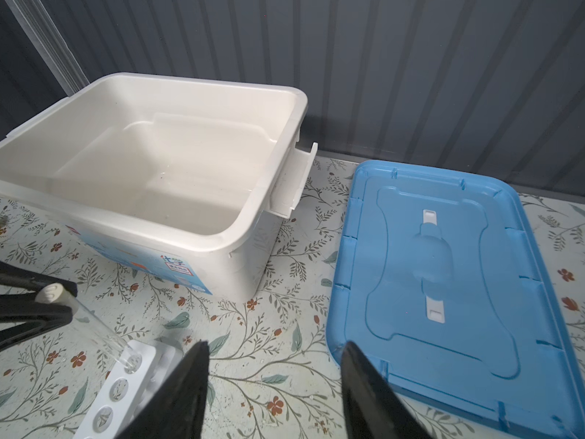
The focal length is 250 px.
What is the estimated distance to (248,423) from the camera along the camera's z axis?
251mm

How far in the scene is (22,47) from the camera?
505 mm

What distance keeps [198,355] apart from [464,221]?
0.422 metres

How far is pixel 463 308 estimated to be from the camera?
12.30 inches

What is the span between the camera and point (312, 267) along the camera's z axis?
35.4 centimetres

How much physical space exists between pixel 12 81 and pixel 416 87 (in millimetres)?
838

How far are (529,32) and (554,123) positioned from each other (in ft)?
0.451

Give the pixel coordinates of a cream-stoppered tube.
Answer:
(93, 326)

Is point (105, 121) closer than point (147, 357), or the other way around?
point (147, 357)

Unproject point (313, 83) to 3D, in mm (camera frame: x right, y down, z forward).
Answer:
(36, -231, 443)

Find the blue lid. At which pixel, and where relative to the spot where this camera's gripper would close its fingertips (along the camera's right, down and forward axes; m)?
[431,284], offset (0.184, 0.030, 0.236)

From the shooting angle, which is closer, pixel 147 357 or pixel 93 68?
pixel 147 357

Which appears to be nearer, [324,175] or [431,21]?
[431,21]

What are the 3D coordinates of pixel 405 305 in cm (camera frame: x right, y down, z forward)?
(13.7, 9.9, 31.6)

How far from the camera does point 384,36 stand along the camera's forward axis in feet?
1.195

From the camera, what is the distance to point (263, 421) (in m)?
0.253

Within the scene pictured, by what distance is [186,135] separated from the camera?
0.395 metres

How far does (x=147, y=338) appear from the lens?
29.8 centimetres

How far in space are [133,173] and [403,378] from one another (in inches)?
19.24
